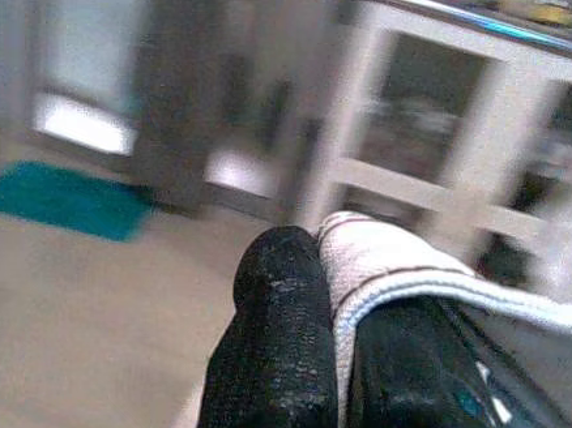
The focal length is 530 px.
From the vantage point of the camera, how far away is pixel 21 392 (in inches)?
38.18

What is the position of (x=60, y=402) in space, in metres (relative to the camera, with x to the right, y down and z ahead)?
(-0.414, 0.347, 0.970)

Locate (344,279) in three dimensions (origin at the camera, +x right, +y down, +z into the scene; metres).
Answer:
(0.008, 0.009, 0.075)

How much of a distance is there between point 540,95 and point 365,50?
355 mm

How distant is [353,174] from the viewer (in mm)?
1183

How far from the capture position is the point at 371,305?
6.9 centimetres

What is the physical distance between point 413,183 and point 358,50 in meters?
0.313

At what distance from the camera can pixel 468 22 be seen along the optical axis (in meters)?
1.010

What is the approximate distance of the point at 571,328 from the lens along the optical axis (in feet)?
0.231

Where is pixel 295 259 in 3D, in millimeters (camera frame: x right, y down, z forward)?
(1, 6, 76)

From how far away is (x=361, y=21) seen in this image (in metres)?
1.044

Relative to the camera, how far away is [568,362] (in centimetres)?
7.4

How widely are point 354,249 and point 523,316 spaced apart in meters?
0.025

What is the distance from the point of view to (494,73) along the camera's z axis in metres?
1.042

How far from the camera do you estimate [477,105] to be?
3.534 ft

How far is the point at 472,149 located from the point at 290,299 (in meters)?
1.127
